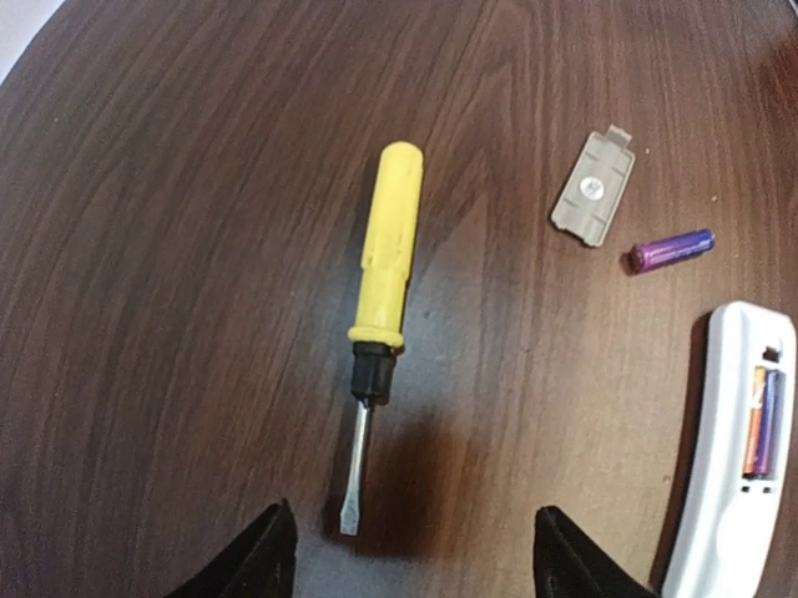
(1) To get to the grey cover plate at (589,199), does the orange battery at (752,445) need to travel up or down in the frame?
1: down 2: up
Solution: 2: up
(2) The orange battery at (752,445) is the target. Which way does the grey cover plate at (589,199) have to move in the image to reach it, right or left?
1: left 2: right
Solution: 2: right
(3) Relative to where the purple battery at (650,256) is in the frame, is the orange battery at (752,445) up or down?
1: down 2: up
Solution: 1: down
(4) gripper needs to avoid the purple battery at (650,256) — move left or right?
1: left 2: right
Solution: 1: left
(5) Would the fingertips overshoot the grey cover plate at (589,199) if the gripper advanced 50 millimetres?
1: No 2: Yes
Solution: 1: No
